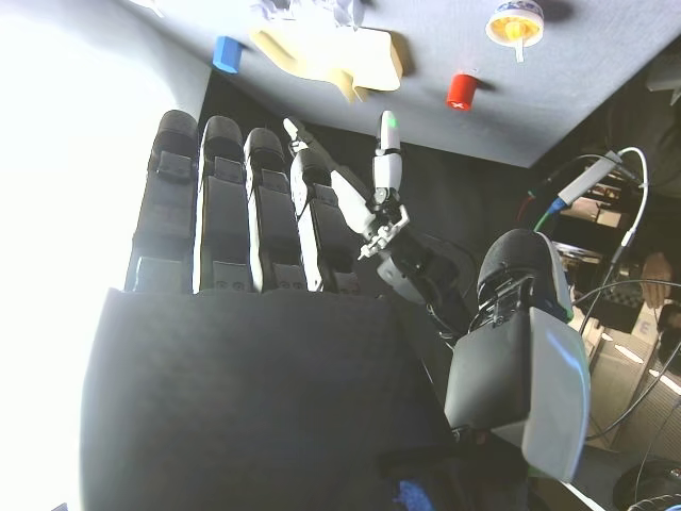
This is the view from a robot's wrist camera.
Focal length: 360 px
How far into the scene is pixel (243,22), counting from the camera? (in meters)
about 0.405 meters

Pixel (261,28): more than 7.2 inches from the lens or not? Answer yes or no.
yes

